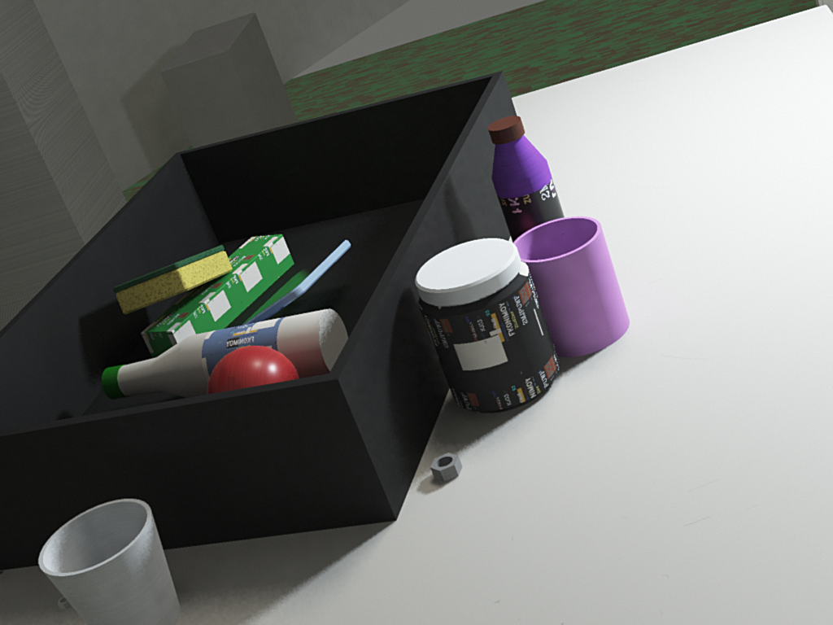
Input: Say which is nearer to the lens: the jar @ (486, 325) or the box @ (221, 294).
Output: The jar
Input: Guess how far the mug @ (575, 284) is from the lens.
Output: 103.5 centimeters
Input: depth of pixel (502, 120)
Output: 116.6 centimeters
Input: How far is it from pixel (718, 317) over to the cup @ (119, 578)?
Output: 49.1 centimeters
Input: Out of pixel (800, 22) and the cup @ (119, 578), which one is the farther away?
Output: Pixel (800, 22)
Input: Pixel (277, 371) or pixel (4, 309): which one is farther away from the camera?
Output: Pixel (4, 309)
